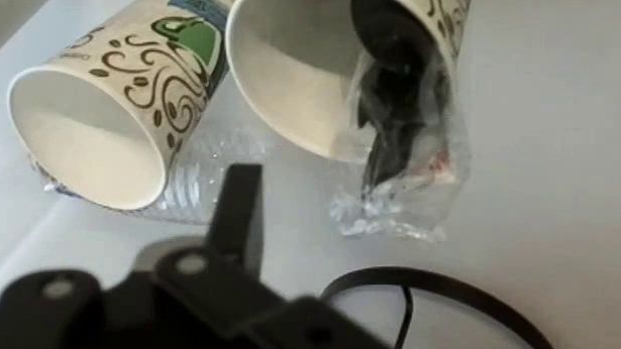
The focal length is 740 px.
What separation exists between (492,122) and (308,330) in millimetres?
320

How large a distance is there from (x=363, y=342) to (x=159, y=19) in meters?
0.302

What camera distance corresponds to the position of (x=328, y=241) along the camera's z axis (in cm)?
51.7

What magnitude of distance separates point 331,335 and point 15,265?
70.8 centimetres

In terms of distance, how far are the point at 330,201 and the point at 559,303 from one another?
15.6cm

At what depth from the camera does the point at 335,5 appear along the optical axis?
1.018 feet

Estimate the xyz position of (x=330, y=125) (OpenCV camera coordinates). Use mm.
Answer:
(8, -21, 306)

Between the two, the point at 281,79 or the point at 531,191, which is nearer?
the point at 281,79

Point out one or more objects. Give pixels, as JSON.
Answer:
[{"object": "clear crinkled packet", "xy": [410, 145]}]

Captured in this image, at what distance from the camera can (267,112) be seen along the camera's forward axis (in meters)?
0.294

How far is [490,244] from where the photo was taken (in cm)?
45.8

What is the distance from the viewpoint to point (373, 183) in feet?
0.685

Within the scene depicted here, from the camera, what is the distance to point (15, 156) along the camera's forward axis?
0.605 m

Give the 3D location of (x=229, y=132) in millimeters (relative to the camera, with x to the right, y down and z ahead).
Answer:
(-50, -27, 462)

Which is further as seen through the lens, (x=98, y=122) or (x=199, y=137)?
(x=199, y=137)

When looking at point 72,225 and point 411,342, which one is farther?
point 72,225

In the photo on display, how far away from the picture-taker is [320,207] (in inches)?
19.49

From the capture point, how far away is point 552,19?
1.116 ft
